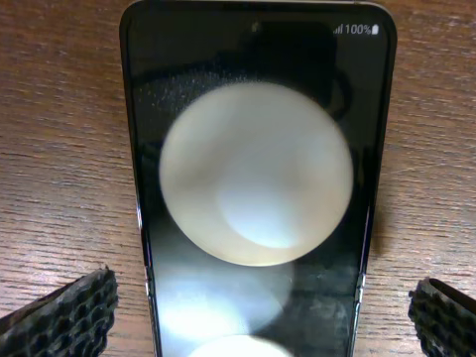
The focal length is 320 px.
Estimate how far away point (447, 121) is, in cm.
9.6
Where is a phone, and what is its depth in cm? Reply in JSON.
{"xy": [315, 48], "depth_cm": 8.6}
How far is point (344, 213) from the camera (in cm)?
10.0
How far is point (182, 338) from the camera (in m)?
0.115
